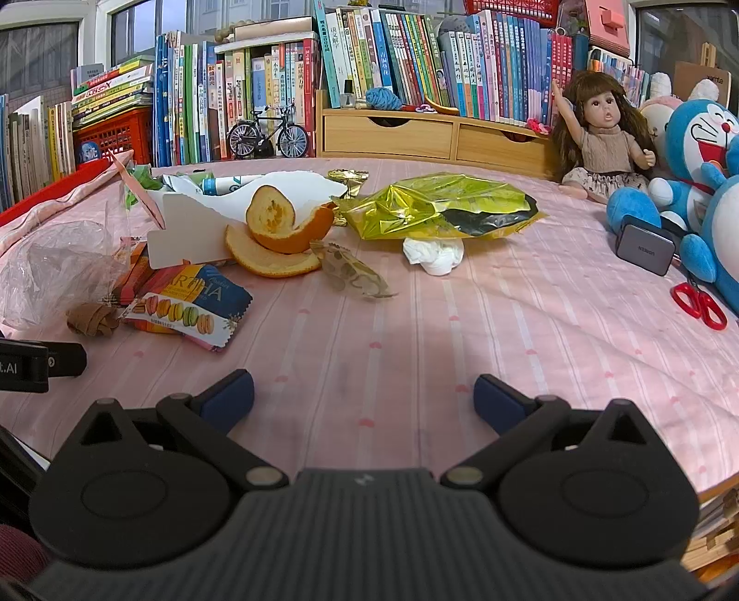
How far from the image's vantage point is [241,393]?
0.414 feet

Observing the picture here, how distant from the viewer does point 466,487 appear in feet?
0.178

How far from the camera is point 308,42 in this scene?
493 millimetres

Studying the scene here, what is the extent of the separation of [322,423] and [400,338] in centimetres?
6.5

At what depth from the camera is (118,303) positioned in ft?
0.613

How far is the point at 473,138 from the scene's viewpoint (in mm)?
568

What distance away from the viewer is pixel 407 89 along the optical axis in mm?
586

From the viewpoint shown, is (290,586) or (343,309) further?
(343,309)

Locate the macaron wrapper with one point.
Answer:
(189, 315)

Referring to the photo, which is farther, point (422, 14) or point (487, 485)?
point (422, 14)

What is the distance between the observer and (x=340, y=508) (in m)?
0.048

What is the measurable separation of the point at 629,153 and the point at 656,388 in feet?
1.584

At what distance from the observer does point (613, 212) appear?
1.074 ft

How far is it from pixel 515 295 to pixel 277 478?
20.4cm

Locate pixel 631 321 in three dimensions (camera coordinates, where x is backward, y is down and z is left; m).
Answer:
(-0.194, 0.018, -0.191)

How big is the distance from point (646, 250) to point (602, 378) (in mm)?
227

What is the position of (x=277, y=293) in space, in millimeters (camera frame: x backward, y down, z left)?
(-212, -2, 56)

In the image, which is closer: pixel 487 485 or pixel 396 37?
pixel 487 485
